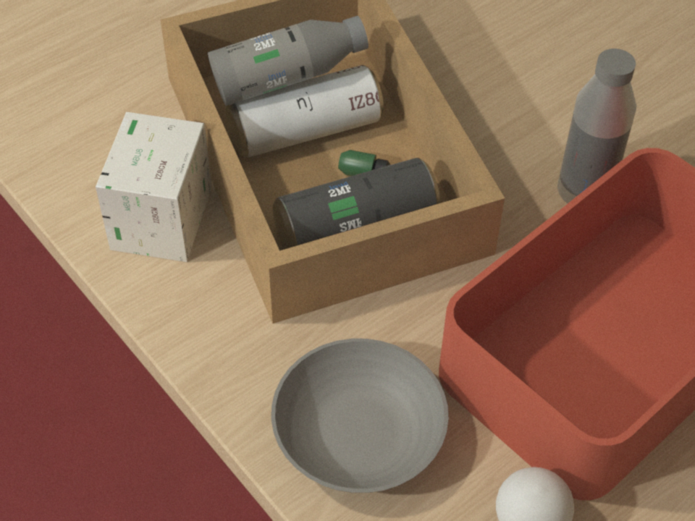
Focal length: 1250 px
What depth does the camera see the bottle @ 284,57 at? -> 106.8 cm
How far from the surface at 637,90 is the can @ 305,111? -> 32.5 cm
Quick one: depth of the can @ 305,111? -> 109.8 cm
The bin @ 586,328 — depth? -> 101.7 cm
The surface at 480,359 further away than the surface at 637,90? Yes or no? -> no
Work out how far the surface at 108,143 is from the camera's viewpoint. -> 113.8 cm
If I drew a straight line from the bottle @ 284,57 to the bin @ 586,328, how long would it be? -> 34.0 cm
